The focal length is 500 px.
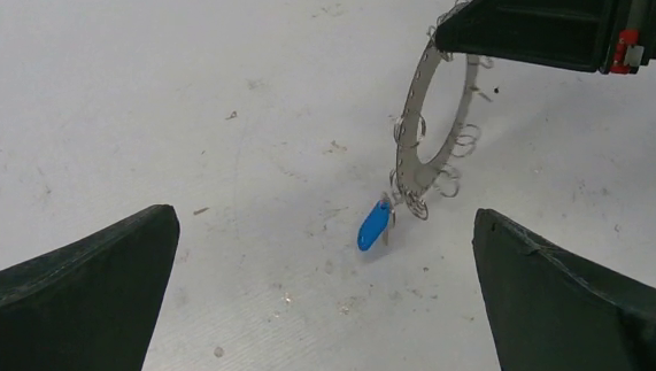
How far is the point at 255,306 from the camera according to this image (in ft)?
1.233

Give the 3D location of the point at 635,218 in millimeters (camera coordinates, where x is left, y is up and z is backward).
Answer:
(-265, -29, -420)

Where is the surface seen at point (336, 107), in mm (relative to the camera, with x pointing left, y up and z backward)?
(-8, 72, -452)

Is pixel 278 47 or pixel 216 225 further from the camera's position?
pixel 278 47

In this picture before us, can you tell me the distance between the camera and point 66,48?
465 mm

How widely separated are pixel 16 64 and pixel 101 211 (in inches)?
7.00

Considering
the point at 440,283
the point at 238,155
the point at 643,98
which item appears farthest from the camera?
the point at 643,98

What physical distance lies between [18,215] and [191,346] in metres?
0.175

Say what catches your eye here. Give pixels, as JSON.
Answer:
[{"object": "keyring", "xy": [419, 125]}]

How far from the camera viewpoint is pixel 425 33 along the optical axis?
495 mm

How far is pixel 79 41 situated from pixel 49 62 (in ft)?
0.109

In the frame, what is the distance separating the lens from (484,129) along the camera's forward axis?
1.479 ft

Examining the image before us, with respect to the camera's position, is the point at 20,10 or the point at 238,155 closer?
the point at 238,155

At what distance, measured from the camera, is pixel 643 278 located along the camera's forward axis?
0.399m

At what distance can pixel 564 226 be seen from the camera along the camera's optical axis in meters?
0.414

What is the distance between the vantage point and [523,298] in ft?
0.360

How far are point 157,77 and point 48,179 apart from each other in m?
0.128

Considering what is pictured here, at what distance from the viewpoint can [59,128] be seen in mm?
430
